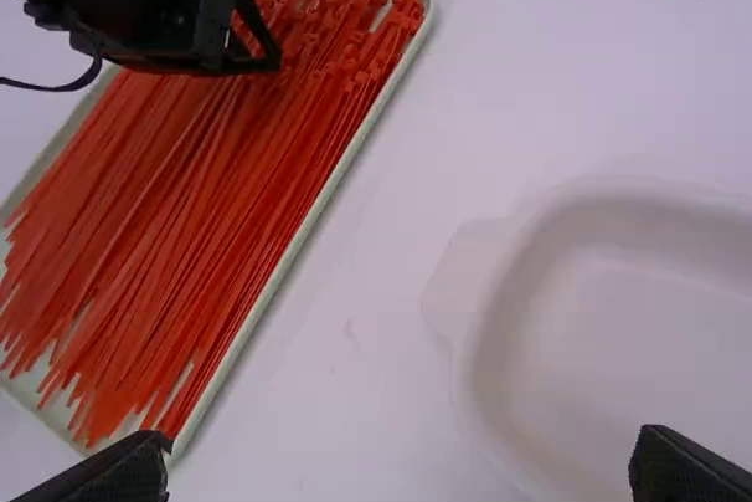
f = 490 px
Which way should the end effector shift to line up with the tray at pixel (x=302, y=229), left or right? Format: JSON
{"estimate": "left"}
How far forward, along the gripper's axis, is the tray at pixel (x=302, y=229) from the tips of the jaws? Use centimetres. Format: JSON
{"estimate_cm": 20.3}
